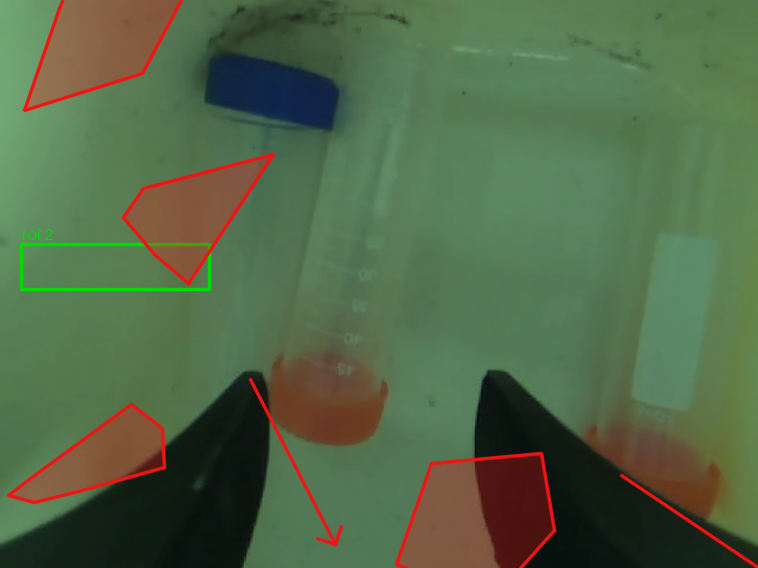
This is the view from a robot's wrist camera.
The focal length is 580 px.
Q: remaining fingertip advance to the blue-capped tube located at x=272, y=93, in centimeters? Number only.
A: 4.4
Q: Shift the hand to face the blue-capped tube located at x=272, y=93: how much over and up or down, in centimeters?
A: left: 2.4, up: 6.1
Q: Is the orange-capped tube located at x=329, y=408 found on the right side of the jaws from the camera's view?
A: No.
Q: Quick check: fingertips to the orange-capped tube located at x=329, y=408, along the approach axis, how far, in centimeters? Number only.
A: 3.2
